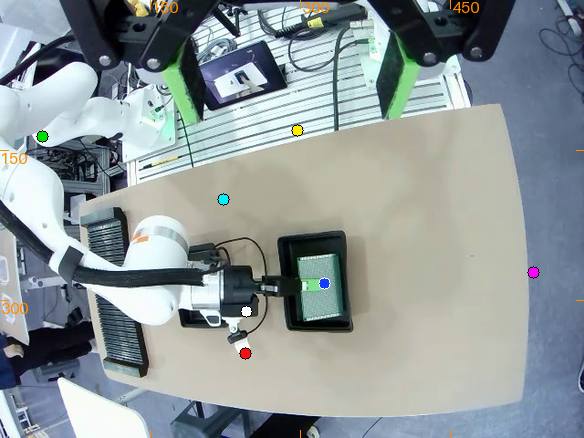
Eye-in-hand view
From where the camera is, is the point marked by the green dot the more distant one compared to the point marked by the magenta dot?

No.

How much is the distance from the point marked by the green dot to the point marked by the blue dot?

79.3 centimetres.

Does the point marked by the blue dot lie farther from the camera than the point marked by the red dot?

No.

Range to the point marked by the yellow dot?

81.5 centimetres.

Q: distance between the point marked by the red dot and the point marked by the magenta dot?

128.5 centimetres.

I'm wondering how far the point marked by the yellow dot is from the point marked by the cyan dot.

26.1 centimetres.

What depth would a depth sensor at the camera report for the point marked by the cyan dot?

72.4 centimetres.

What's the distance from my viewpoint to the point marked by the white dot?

54.2 centimetres.

